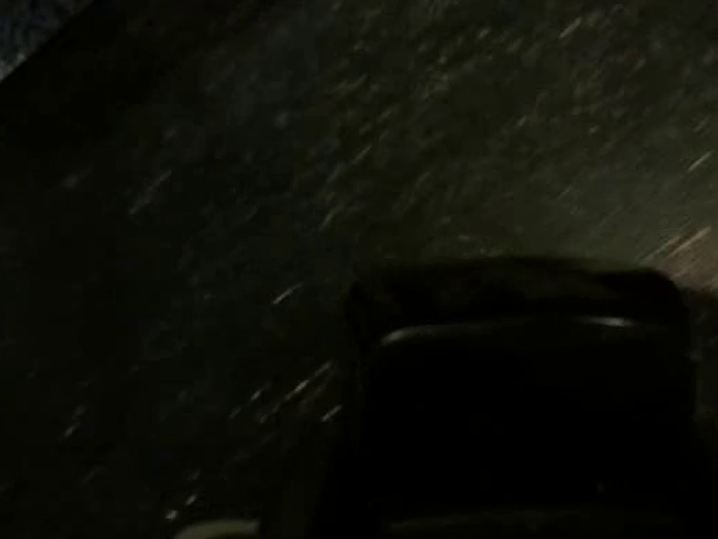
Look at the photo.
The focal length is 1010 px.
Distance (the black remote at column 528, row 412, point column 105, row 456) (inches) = 10.7
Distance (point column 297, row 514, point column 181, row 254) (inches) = 10.0
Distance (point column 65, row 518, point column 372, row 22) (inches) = 8.8
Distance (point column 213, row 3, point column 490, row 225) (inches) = 5.0
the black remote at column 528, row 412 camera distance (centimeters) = 15.4
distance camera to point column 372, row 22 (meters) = 0.366
